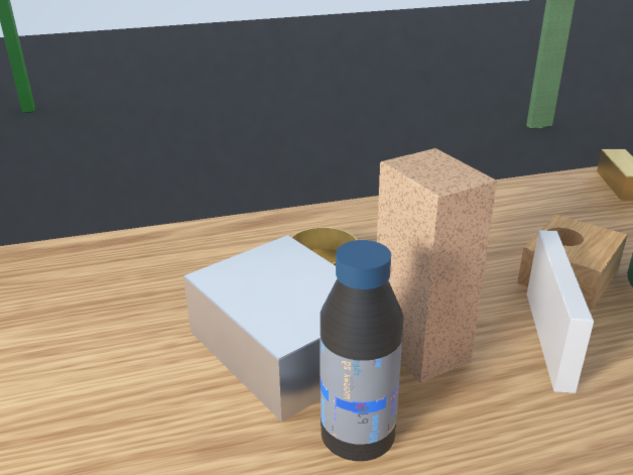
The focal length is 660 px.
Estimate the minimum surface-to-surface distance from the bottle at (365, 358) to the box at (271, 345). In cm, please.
1.3
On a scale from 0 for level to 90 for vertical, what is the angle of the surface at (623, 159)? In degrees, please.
0
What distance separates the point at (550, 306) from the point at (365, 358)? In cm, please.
18.1
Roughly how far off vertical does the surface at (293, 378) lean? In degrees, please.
0
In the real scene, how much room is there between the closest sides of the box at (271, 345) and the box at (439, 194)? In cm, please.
0.6
